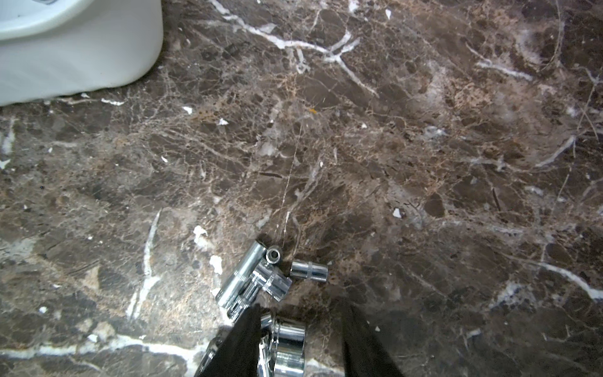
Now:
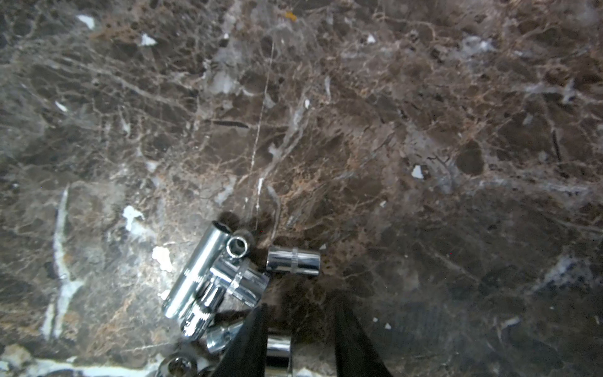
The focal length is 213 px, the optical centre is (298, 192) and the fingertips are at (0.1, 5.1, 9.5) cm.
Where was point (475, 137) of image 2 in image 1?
[436, 190]
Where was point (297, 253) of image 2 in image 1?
[311, 265]
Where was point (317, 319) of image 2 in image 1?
[323, 319]
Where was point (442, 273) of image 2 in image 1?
[417, 289]
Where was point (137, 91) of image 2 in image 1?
[212, 151]
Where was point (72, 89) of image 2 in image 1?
[172, 149]
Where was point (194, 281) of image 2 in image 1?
[239, 280]
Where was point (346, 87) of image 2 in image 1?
[348, 155]
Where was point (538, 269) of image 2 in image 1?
[492, 290]
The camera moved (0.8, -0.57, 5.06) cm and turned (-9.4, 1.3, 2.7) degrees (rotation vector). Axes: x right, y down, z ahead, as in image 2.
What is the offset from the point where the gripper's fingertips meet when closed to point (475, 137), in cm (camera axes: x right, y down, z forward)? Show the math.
Match in image 1: (436, 190)
Lens distortion: small
Without the rotation = (436, 190) rotated by (9.4, -1.3, -2.7) degrees = (431, 149)
Parallax in x = 431 - 475 = -44 px
Pixels from centre = 431 - 298 = 133 px
Depth = (focal length * move right - pixels from centre * move ahead) / parallax = (213 * 0.8 - 133 * 5.06) / (-44) = (170.4 - 672.98) / (-44) = -502.58 / (-44) = 11.4 cm
Right of the camera = (x - centre x) * depth / focal length = (475 - 298) * 11.4 / 213 = 9.5 cm
Down from the camera = (y - centre y) * depth / focal length = (137 - 192) * 11.4 / 213 = -2.9 cm
Offset = (right, down, depth) - fingertips = (9.5, -2.9, 11.4) - (0.1, 5.1, 9.5) = (9.4, -8.0, 1.9) cm
Between the fingers? no
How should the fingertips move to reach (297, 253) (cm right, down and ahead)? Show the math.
Match in image 1: (311, 265)
Lens distortion: small, but non-square pixels can throw off triangulation
Depth by eye: about 10.5 cm
Right of the camera: about -0.1 cm
Down from the camera: about 2.8 cm
Offset = (right, down, depth) - fingertips = (-0.1, 2.8, 10.5) - (0.1, 5.1, 9.5) = (-0.2, -2.3, 1.0) cm
Between the fingers? no
